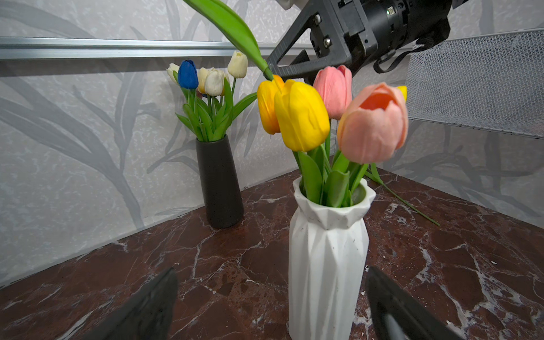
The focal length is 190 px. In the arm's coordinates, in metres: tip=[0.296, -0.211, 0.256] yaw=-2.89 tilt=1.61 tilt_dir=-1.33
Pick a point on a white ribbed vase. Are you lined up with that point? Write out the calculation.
White ribbed vase: pixel (326, 265)
Where the gripper would land if lowered vertically: below the picture
Error right in the picture ≈ 0.047 m
Error up in the picture ≈ 0.056 m
Picture right, in the arm's axes = (cos(yaw), sin(yaw)) = (cos(-2.89), sin(-2.89)) = (-0.969, -0.249)
Picture up, in the arm's axes = (-sin(yaw), cos(yaw)) = (0.249, -0.969)
Move = error right × picture right + error up × picture up = 0.047 × (-0.969, -0.249) + 0.056 × (0.249, -0.969) = (-0.032, -0.066) m
Goal = tip + move = (0.296, -0.211) + (-0.032, -0.066) = (0.264, -0.277) m
Length of the move = √((-0.032)² + (-0.066)²) = 0.073 m
Lined up (within 0.02 m)? 0.073 ≥ 0.02, so no
